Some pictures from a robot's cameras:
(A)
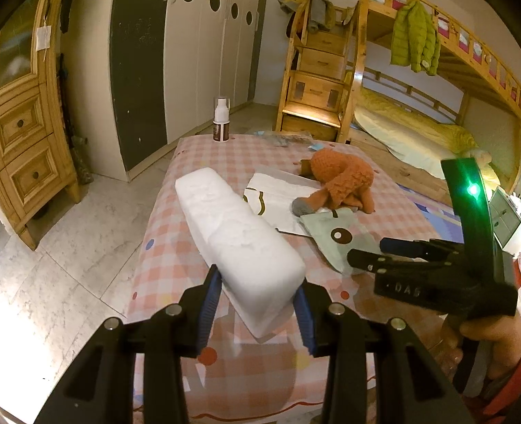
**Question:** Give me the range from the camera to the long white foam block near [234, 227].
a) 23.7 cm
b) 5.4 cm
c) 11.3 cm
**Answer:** c

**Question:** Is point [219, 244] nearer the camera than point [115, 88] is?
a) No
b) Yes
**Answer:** b

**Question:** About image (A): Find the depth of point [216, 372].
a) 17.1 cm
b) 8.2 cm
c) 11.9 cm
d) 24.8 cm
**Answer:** c

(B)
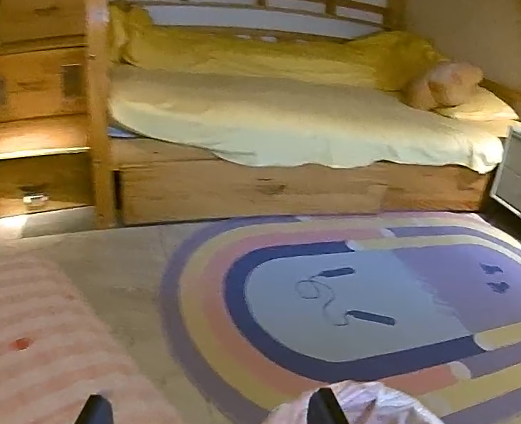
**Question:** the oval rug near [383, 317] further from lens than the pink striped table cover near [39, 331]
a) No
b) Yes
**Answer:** b

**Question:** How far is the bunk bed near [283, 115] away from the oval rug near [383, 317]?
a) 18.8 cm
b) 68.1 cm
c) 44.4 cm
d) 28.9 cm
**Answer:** b

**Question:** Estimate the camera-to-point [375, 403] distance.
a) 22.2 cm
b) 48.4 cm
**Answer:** b

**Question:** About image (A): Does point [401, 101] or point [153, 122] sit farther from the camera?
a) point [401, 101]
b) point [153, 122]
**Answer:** a

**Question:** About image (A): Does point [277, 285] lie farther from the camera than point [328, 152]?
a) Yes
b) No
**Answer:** b

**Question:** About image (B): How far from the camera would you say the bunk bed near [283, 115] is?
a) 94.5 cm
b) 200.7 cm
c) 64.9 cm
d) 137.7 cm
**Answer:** d

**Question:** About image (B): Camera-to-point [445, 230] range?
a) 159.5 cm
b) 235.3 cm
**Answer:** a

